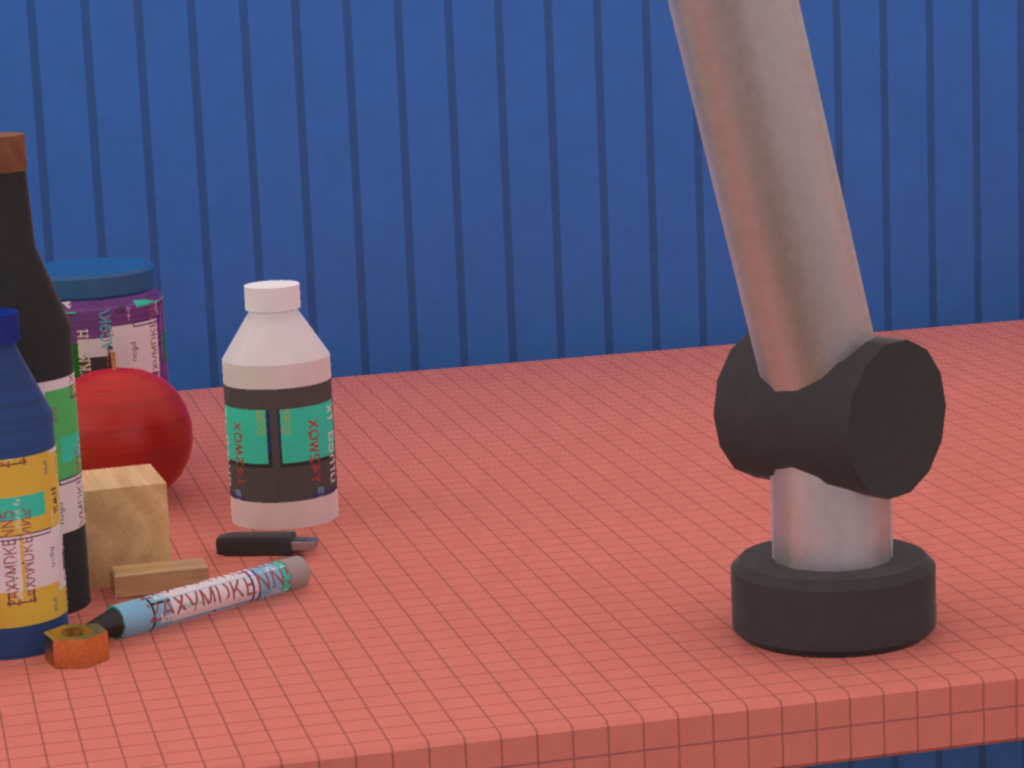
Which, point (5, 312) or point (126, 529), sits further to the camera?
point (126, 529)

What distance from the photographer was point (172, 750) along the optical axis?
3.535 feet

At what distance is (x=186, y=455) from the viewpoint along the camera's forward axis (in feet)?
4.959

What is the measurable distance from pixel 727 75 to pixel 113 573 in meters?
0.421

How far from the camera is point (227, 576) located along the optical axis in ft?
4.215

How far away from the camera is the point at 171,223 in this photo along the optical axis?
75.49 inches

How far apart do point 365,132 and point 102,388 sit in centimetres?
50.2

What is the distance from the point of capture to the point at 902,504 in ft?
4.725

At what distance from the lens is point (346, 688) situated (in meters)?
1.151

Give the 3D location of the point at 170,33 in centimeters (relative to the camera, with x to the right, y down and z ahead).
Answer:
(-24.3, -24.9, 189.4)

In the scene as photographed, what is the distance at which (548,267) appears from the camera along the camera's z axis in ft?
6.526

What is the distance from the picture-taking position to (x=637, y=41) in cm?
197.6

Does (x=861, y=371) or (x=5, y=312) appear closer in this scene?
(x=861, y=371)

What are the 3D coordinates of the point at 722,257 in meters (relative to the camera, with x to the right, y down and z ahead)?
(0.159, -0.096, 2.020)

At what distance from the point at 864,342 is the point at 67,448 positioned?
1.280 ft

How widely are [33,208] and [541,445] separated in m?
0.472
